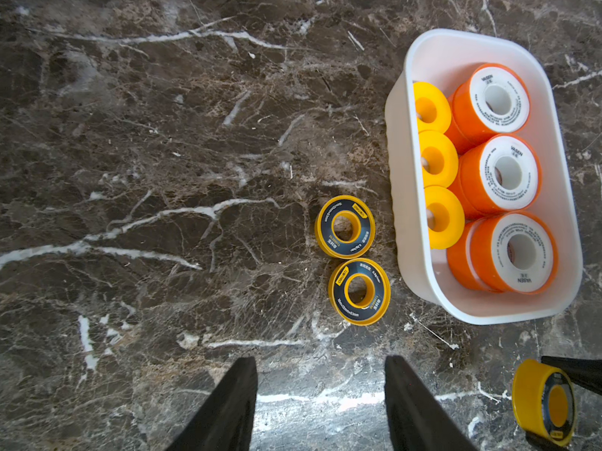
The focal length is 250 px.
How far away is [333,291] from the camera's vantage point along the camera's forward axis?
22.3cm

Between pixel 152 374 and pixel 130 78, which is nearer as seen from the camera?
pixel 152 374

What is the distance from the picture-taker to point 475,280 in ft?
0.768

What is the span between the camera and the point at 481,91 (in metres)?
0.239

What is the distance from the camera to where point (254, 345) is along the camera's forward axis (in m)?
0.223

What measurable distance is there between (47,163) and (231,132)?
0.145 m

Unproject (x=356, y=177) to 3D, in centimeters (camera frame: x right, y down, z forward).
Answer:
(5.8, -4.7, 26.0)

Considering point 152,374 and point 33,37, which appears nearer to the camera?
point 152,374

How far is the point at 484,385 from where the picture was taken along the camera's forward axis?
250 millimetres

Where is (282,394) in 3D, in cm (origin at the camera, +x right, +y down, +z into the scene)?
(-1.5, 13.7, 22.1)

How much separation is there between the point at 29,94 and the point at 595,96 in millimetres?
664

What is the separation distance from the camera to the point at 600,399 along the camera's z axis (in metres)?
0.268

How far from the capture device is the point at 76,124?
0.743 ft

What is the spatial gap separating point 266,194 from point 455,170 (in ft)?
0.627

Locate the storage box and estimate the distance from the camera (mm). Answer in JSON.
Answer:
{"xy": [401, 235], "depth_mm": 233}

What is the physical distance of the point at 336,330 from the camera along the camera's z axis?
0.770ft

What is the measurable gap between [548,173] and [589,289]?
0.176m
